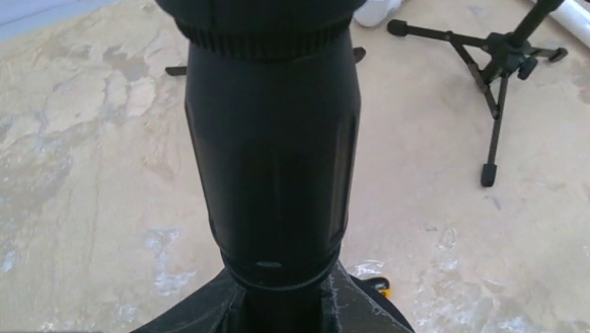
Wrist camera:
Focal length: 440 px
the spot at (433, 132) camera depth	42.1 cm
camera-to-spot at (97, 74) distance	41.7 cm
less depth (the spot at (510, 235) vs the spot at (238, 89))	The spot at (238, 89)
nearer the camera, the spot at (566, 18) or the spot at (40, 330)	The spot at (40, 330)
direct distance the spot at (433, 132)–the spot at (238, 89)	38.6 cm
the spot at (554, 147) depth	42.6 cm
